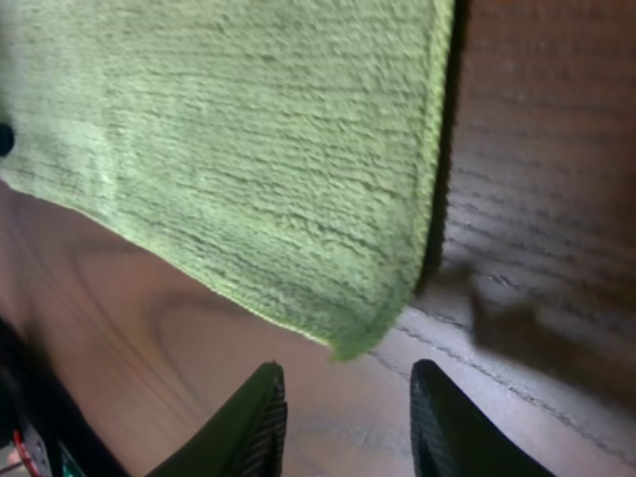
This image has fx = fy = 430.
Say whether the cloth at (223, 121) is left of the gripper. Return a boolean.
true
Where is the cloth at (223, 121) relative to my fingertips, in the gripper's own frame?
left 3.8 centimetres, up 4.8 centimetres, forward 6.9 centimetres
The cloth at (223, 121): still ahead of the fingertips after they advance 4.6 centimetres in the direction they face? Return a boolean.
true
